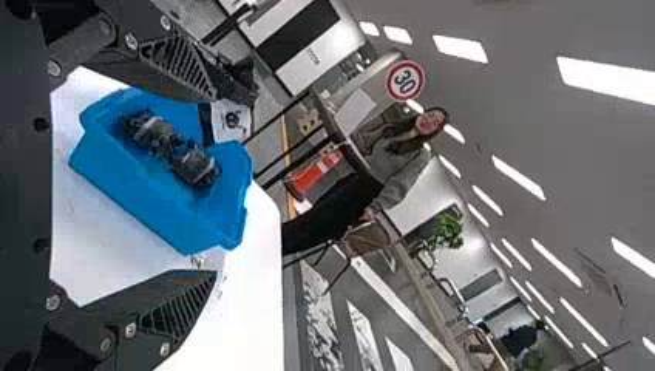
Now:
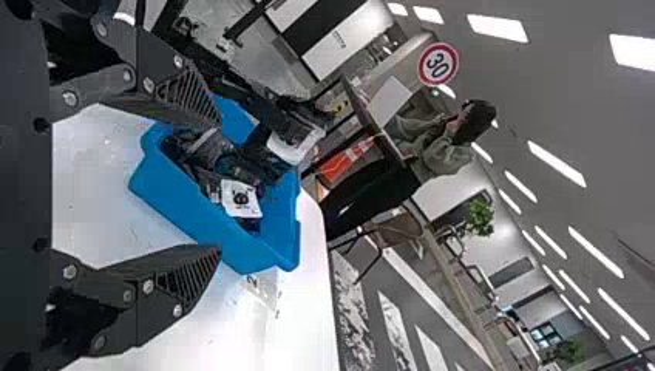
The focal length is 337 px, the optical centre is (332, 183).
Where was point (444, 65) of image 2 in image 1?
[411, 82]
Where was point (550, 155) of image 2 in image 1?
[513, 169]
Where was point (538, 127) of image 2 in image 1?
[501, 143]
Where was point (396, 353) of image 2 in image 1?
[365, 364]
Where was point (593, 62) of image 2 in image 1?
[546, 82]
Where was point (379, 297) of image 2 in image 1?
[348, 307]
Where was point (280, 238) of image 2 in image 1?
[224, 220]
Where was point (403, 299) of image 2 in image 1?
[374, 311]
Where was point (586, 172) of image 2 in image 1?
[545, 186]
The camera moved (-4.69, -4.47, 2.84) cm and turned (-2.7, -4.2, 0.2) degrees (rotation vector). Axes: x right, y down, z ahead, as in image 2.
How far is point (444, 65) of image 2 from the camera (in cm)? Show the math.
Match in image 1: (411, 82)
Lens distortion: small
Without the rotation = (411, 82) rotated by (2.7, 4.2, -0.2) degrees = (439, 62)
Disparity in x = 439 - 444 = -5 px, too small to triangulate
Depth: about 342.5 cm
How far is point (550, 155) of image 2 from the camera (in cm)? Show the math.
Match in image 1: (513, 169)
Lens distortion: small
Without the rotation = (513, 169) rotated by (2.7, 4.2, -0.2) degrees = (547, 151)
Disparity in y = 151 - 155 = -4 px, too small to triangulate
Depth: about 497.7 cm
